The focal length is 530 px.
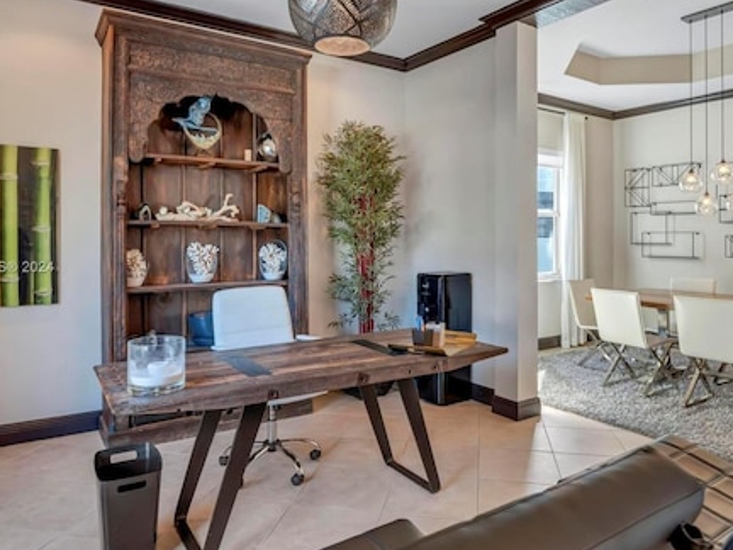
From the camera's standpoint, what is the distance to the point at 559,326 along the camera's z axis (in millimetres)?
6685

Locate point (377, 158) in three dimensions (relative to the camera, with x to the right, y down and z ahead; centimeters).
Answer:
(9, -96, 435)

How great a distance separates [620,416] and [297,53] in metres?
3.63

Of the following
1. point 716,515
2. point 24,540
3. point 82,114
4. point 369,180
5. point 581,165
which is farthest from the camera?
point 581,165

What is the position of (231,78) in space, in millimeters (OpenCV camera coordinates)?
(-948, -1384, 3746)

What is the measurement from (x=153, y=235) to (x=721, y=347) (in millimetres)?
4296

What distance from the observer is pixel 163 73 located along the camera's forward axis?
3501 mm

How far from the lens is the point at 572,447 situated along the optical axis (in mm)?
3397

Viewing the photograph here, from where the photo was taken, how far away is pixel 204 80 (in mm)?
3655

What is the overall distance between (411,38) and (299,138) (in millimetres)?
1323

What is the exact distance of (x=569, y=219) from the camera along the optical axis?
6687mm

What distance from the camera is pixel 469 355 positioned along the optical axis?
2.64 metres

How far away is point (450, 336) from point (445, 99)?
249 centimetres

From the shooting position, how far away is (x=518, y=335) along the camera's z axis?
3.95 m

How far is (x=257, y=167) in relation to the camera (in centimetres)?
409

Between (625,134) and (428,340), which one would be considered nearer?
(428,340)

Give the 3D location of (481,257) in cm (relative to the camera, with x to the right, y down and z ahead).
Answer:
(94, -15, 433)

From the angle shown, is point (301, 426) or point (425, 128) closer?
point (301, 426)

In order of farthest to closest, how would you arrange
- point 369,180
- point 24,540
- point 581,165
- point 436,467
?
point 581,165
point 369,180
point 436,467
point 24,540

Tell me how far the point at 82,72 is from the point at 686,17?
16.3 ft

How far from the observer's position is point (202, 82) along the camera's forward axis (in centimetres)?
366

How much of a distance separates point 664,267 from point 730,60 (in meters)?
2.61

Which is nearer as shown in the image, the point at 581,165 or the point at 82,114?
the point at 82,114
